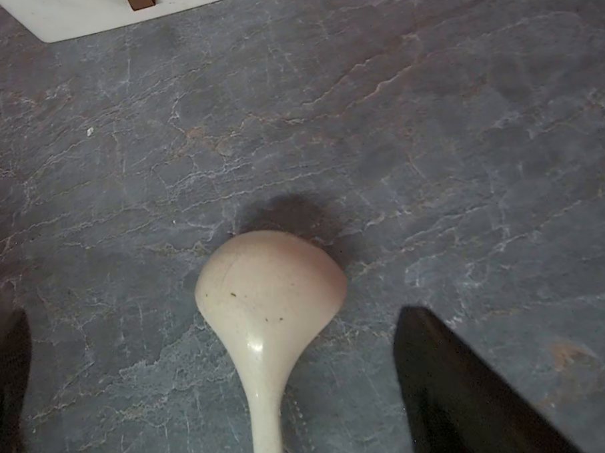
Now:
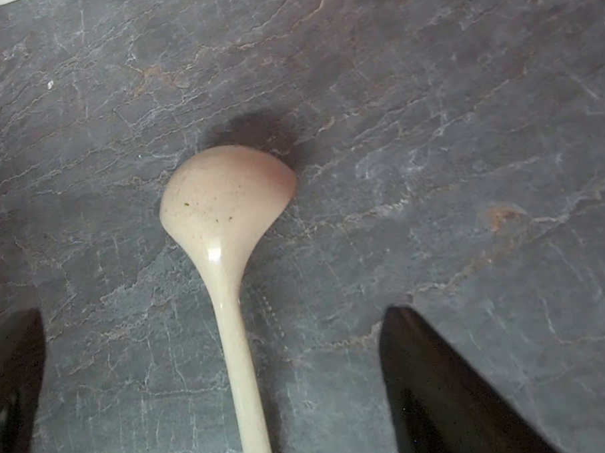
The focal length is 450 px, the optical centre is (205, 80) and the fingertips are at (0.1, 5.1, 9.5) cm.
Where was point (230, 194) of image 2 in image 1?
[282, 292]
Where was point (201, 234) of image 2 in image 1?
[245, 330]
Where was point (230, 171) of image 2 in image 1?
[282, 264]
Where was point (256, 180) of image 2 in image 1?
[309, 278]
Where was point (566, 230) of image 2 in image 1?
out of view
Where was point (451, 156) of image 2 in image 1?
[513, 276]
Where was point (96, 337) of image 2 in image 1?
[110, 413]
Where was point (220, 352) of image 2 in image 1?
out of view
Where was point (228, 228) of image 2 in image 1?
[277, 329]
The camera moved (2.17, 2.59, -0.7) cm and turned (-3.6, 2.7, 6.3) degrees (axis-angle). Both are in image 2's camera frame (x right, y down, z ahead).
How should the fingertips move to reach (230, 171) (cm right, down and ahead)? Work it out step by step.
Match in image 1: (282, 264)
Lens distortion: small, but non-square pixels can throw off triangulation
Depth by eye ≈ 26.7 cm
Right of the camera ≈ 1.5 cm
Down from the camera ≈ 5.1 cm
From the fingertips = (right, down, depth) − fingertips = (1.5, 5.1, 26.7) − (0.1, 5.1, 9.5) = (1.4, 0.0, 17.2) cm
Between the fingers? no
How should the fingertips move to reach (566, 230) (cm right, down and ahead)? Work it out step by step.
Match in image 1: out of view, so can't triangulate
Depth by eye ≈ 25.2 cm
Right of the camera ≈ 20.3 cm
Down from the camera ≈ 7.9 cm
From the fingertips = (right, down, depth) − fingertips = (20.3, 7.9, 25.2) − (0.1, 5.1, 9.5) = (20.2, 2.8, 15.7) cm
Between the fingers? no
